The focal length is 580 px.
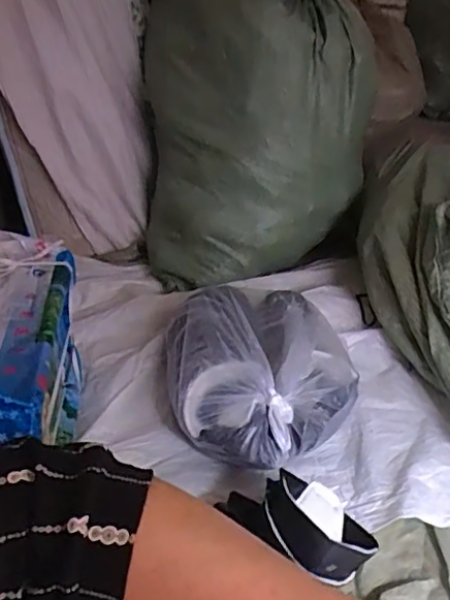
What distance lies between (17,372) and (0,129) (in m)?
0.736

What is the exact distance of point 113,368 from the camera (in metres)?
1.258

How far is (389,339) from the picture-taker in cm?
136.3

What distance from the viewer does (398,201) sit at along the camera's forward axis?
4.744 feet

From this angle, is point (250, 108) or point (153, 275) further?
point (153, 275)

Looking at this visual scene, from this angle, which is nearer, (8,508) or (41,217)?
(8,508)

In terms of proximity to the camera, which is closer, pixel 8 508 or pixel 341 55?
pixel 8 508

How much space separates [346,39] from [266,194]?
399mm

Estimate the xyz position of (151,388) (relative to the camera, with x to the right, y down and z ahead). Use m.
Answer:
(-0.146, 0.176, 1.158)

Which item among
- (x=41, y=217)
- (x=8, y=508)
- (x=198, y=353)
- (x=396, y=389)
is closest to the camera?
(x=8, y=508)

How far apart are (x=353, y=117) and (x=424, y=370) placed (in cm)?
65.3

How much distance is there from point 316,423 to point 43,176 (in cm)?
89.7

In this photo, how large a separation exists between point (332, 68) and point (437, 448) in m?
0.886

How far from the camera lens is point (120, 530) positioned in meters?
0.253

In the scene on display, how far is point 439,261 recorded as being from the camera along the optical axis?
1.334m

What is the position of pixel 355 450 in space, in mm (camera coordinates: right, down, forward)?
(252, 291, 1103)

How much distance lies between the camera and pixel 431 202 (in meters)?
1.387

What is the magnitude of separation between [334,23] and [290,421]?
0.922 metres

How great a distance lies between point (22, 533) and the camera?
24.8cm

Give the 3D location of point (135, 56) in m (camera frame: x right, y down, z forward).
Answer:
(-0.208, -0.569, 1.360)

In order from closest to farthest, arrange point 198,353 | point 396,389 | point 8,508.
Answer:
point 8,508 → point 198,353 → point 396,389

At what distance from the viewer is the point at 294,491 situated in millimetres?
876

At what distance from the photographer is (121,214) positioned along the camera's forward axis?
161.9cm
